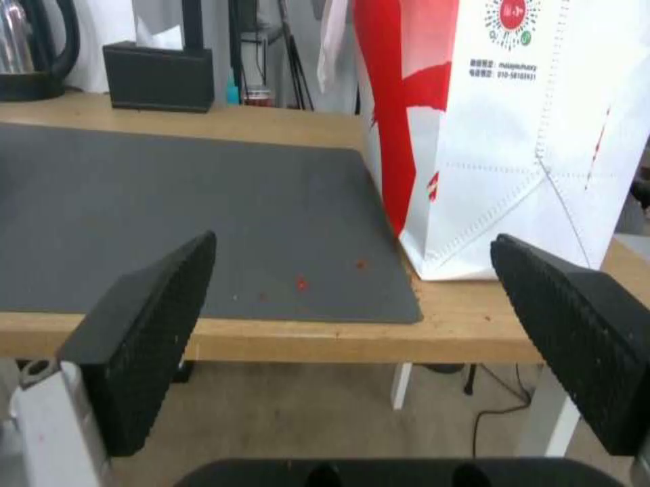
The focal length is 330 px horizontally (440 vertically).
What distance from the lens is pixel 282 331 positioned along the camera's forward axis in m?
0.263

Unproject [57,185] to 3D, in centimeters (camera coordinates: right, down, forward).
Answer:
(-34.2, -5.5, 41.3)

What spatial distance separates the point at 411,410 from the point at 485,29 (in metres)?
1.178

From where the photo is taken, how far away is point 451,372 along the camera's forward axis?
4.605 feet

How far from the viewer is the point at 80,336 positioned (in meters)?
0.072

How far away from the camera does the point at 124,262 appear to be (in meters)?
0.311

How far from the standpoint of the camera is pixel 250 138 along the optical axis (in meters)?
0.639

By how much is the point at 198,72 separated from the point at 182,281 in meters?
0.726

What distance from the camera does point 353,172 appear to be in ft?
1.780

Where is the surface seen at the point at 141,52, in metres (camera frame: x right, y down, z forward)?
(-0.389, -0.303, 0.685)

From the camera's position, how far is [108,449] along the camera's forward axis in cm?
7.1

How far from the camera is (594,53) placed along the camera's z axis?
0.873 feet

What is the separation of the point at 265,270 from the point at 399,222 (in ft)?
0.481

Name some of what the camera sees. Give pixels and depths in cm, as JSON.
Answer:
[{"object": "bag", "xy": [501, 136], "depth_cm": 28.8}]

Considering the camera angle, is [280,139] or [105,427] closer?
[105,427]

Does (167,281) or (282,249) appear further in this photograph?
(282,249)

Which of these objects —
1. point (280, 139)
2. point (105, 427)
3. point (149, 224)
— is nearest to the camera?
point (105, 427)

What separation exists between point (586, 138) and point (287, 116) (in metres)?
0.628
